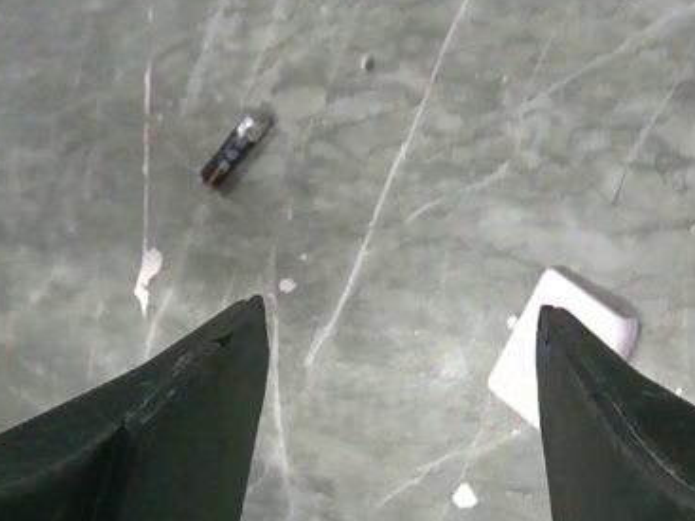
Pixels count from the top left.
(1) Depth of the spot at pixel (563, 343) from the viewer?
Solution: 11.8 centimetres.
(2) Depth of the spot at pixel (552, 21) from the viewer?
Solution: 25.1 centimetres.
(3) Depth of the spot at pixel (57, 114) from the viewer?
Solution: 40.7 centimetres.
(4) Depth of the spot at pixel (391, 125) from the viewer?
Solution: 29.3 centimetres.
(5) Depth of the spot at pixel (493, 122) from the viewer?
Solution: 26.9 centimetres.
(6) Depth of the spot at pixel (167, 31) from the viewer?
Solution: 35.3 centimetres.
